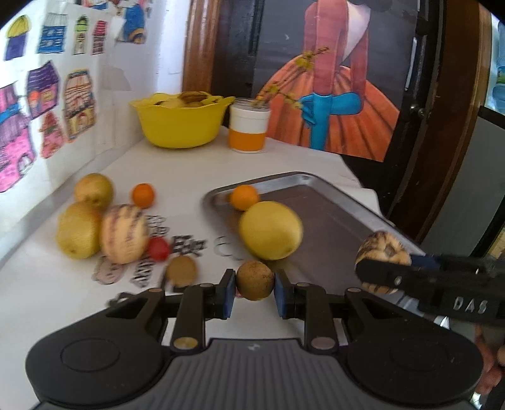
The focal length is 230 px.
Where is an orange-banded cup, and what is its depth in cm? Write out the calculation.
Position in the image: (248, 129)
Edge pixels: (228, 124), (267, 126)
Size in the image = sqrt((267 - 228)^2 + (126 - 124)^2) = 39 px
Real size: about 7.9 cm
Depth = focal length * real size / size in the image = 230 * 7.9 / 39 = 46.6 cm
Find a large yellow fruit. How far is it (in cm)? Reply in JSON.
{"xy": [270, 229], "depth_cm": 21.2}
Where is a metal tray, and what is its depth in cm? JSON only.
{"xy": [341, 214], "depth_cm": 31.3}
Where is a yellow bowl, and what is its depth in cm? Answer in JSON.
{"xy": [179, 126], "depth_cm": 38.8}
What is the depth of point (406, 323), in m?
0.06
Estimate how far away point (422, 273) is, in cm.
10.7
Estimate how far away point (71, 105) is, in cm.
22.0
